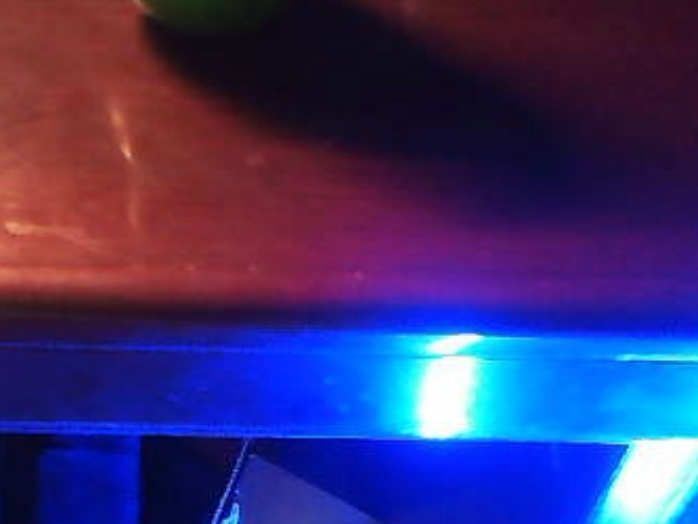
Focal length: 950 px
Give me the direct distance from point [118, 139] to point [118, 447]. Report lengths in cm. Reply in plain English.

The straight-line distance between point [118, 139] and point [118, 447] is 50.9 cm.

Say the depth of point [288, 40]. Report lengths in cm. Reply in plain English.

Point [288, 40] sits 35.2 cm from the camera.

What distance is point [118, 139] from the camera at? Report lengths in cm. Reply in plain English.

Seen from the camera, point [118, 139] lies at a depth of 30.2 cm.

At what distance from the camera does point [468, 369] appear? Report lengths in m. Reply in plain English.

The estimated depth of point [468, 369] from the camera is 0.277 m.

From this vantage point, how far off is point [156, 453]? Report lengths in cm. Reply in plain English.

The distance between the lens and point [156, 453] is 78.6 cm.

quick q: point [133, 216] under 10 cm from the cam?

No.

